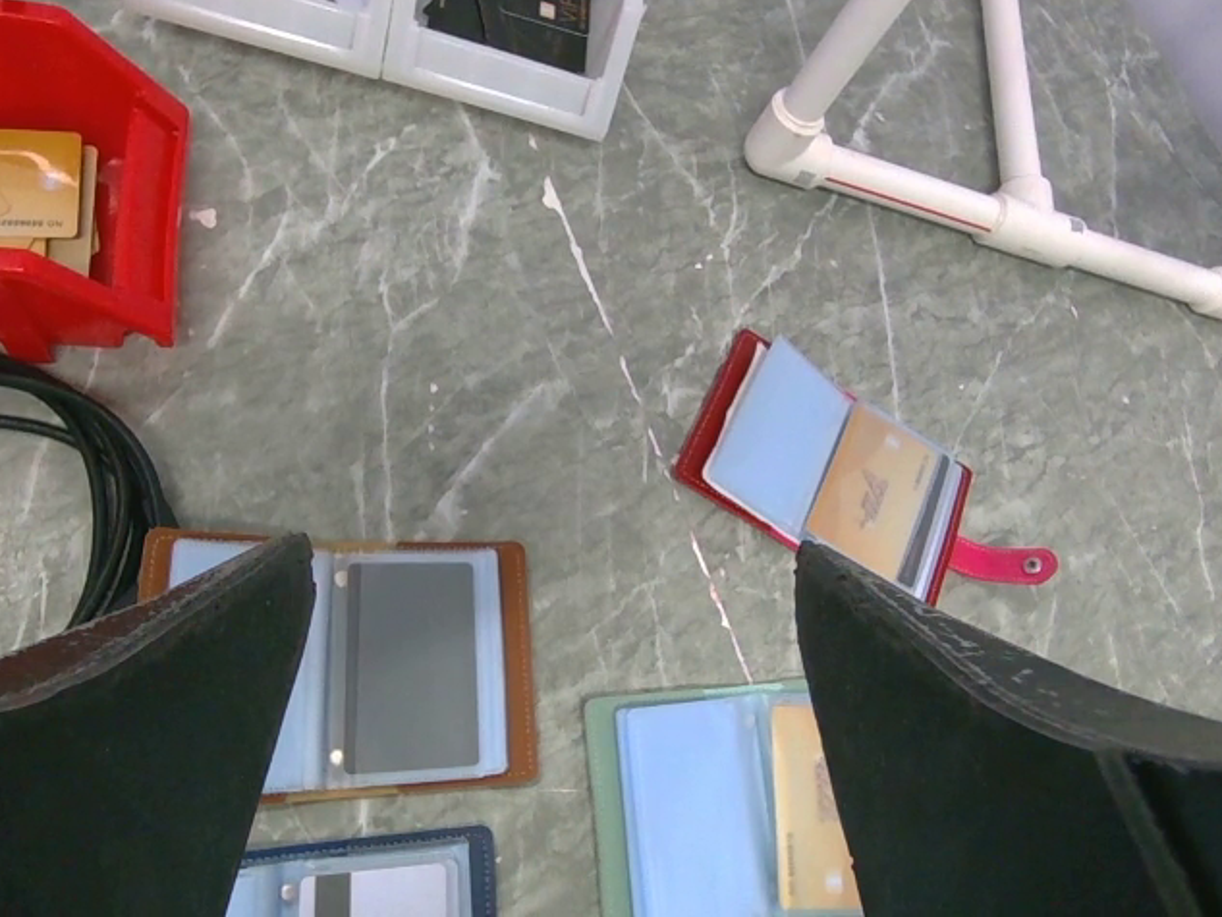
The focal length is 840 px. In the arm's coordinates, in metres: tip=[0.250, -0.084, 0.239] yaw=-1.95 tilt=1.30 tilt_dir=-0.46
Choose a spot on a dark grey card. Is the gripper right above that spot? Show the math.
Dark grey card: at (414, 655)
Where the gripper would land: (411, 699)
Offset right in the image ≈ -0.001 m
Offset up in the image ≈ 0.018 m
Image right, in the arm's axes = (cos(yaw), sin(yaw)) = (cos(-1.95), sin(-1.95)) = (-0.370, -0.929)
Image up, in the arm's axes = (-sin(yaw), cos(yaw)) = (0.929, -0.370)
Move = offset right × image right + offset up × image up = -0.001 × (-0.370, -0.929) + 0.018 × (0.929, -0.370) = (0.017, -0.006) m
Target = tip + move = (0.250, -0.084) + (0.017, -0.006) = (0.267, -0.090) m
Distance to move = √(0.017² + (-0.006)²) = 0.018 m
Lined up (within 0.02 m)? 0.018 < 0.02, so yes
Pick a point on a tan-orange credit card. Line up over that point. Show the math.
Tan-orange credit card: at (817, 867)
Where the gripper would land: (411, 699)
Offset right in the image ≈ 0.186 m
Offset up in the image ≈ -0.064 m
Image right, in the arm's axes = (cos(yaw), sin(yaw)) = (cos(-1.95), sin(-1.95)) = (-0.370, -0.929)
Image up, in the arm's axes = (-sin(yaw), cos(yaw)) = (0.929, -0.370)
Move = offset right × image right + offset up × image up = 0.186 × (-0.370, -0.929) + (-0.064) × (0.929, -0.370) = (-0.128, -0.149) m
Target = tip + move = (0.250, -0.084) + (-0.128, -0.149) = (0.122, -0.233) m
Distance to move = √((-0.128)² + (-0.149)²) = 0.196 m
Lined up before moving (within 0.02 m)? 0.196 ≥ 0.02, so no
